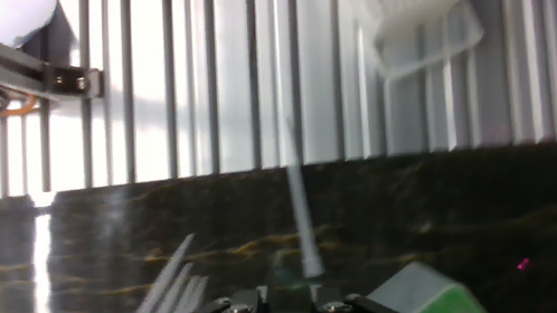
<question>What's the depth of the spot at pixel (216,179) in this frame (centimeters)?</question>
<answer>approx. 47.5 centimeters</answer>
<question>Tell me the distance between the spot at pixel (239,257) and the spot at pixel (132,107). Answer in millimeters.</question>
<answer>approx. 174 millimeters</answer>
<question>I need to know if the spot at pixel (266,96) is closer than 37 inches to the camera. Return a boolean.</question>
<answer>true</answer>
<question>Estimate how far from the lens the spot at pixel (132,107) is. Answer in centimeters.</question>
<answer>approx. 48.4 centimeters</answer>
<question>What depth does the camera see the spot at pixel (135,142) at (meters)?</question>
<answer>approx. 0.482 meters</answer>
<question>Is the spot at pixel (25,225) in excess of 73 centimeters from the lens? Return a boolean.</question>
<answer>false</answer>
